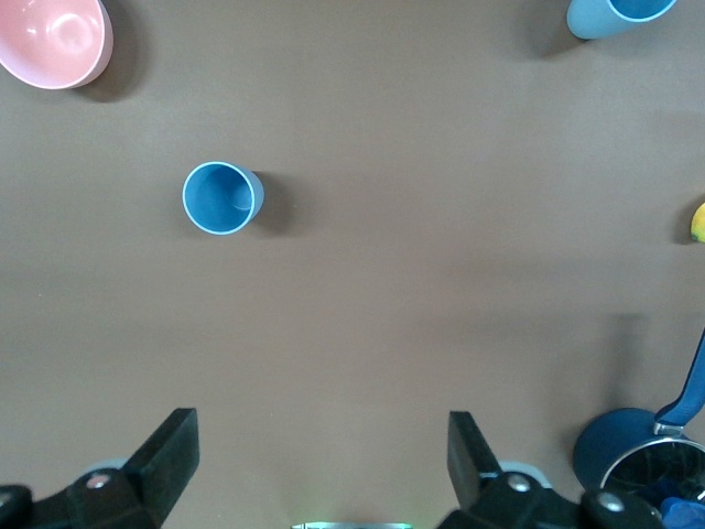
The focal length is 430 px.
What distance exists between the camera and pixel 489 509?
94mm

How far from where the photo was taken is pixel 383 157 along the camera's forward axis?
552 millimetres

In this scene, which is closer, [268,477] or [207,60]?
[207,60]

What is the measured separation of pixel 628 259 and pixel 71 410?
84.7 cm

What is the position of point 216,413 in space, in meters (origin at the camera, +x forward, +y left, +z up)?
(0.646, 0.211, -0.225)

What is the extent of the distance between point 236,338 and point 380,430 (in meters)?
0.26

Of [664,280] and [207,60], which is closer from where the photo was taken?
[207,60]

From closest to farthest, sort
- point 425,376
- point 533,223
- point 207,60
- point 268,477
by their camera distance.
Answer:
point 207,60 → point 533,223 → point 425,376 → point 268,477

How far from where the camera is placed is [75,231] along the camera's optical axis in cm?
58.0

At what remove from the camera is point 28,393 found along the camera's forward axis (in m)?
0.64

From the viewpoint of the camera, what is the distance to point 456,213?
0.57 meters

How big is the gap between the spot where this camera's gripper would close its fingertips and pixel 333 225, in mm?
427

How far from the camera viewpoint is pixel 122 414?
2.127 ft

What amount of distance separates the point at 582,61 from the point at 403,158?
248 millimetres

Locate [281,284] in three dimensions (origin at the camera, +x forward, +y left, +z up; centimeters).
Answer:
(59.5, 10.3, -2.6)

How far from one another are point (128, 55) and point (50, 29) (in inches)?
3.49

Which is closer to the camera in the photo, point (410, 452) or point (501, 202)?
point (501, 202)

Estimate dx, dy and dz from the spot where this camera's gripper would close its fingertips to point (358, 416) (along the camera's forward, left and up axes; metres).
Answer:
(0.481, -0.016, -0.167)

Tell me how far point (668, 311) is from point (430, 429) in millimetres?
382

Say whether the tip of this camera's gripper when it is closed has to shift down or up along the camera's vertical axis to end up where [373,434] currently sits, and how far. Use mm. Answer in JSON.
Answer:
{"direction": "down", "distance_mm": 199}

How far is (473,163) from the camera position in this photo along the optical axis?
1.816 ft

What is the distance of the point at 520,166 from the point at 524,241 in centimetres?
10.0

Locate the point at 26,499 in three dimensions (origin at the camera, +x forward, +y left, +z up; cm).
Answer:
(10.5, 8.1, -5.8)

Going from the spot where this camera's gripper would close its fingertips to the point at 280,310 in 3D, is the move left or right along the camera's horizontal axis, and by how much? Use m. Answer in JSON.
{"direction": "left", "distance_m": 0.095}

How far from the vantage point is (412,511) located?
2.256ft

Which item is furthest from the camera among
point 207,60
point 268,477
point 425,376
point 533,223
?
point 268,477

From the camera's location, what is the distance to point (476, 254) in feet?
1.91
